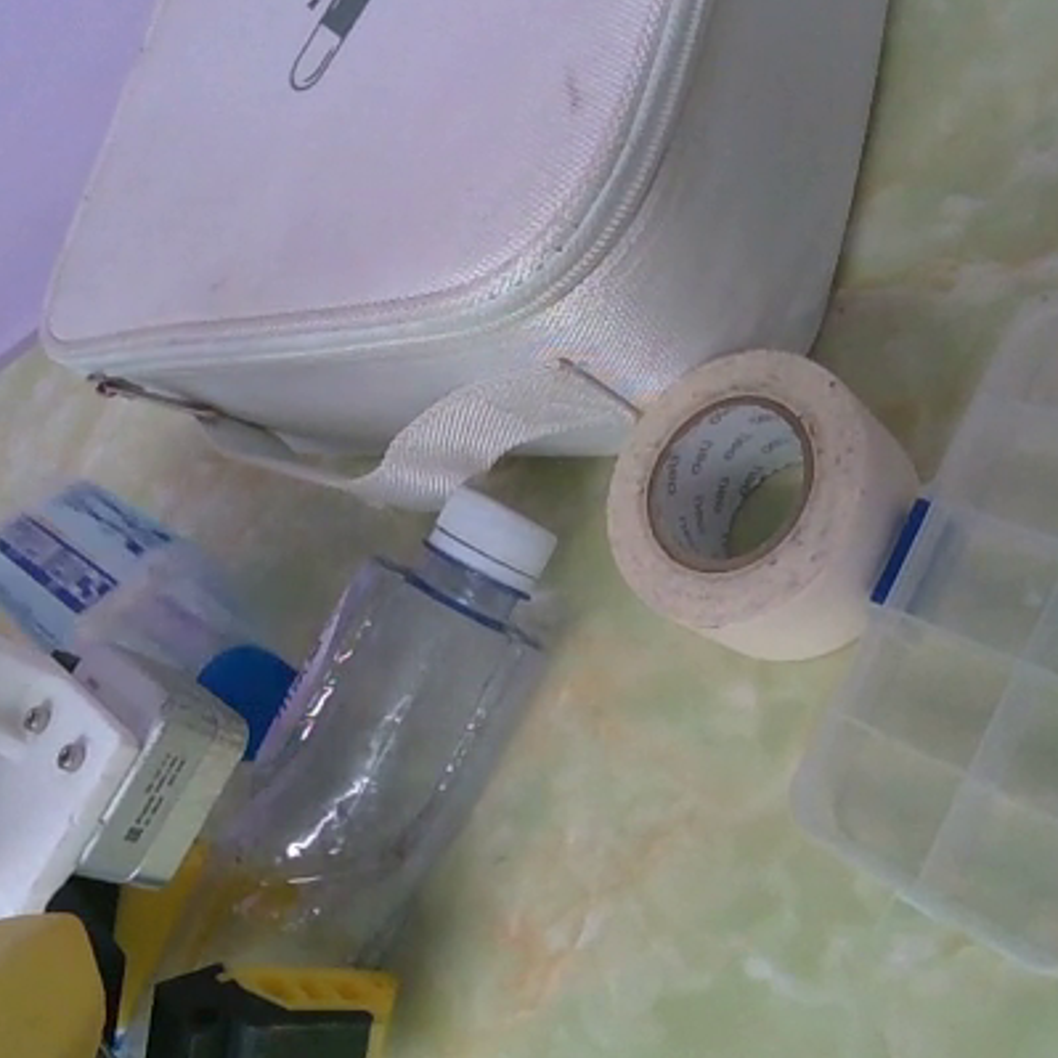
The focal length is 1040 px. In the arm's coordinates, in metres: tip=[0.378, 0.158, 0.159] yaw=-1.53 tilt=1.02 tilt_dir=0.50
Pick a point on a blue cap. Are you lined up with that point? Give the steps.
Blue cap: at (253, 690)
Spot straight below the gripper: (1047, 982)
Gap right in the picture: about -0.219 m
Gap up in the picture: about 0.095 m
Picture right, in the arm's axes = (cos(yaw), sin(yaw)) = (cos(-1.53), sin(-1.53)) = (0.041, -0.999)
Picture up, in the arm's axes = (-sin(yaw), cos(yaw)) = (0.999, 0.041)
Move = gap right * picture right + gap up * picture up = -0.219 * (0.041, -0.999) + 0.095 * (0.999, 0.041) = (0.086, 0.223) m
Target = tip + move = (0.378, 0.158) + (0.086, 0.223) = (0.464, 0.381) m
Distance to move = sqrt(0.086^2 + 0.223^2) = 0.239 m
Lined up (within 0.02 m)? 0.239 >= 0.02, so no
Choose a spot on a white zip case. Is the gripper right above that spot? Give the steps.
White zip case: at (452, 152)
Spot straight below the gripper: (1047, 982)
Gap right in the picture: about -0.070 m
Gap up in the picture: about 0.177 m
Picture right, in the arm's axes = (cos(yaw), sin(yaw)) = (cos(-1.53), sin(-1.53)) = (0.041, -0.999)
Picture up, in the arm's axes = (-sin(yaw), cos(yaw)) = (0.999, 0.041)
Move = gap right * picture right + gap up * picture up = -0.070 * (0.041, -0.999) + 0.177 * (0.999, 0.041) = (0.174, 0.077) m
Target = tip + move = (0.378, 0.158) + (0.174, 0.077) = (0.552, 0.235) m
Distance to move = sqrt(0.174^2 + 0.077^2) = 0.190 m
Lined up (within 0.02 m)? 0.190 >= 0.02, so no
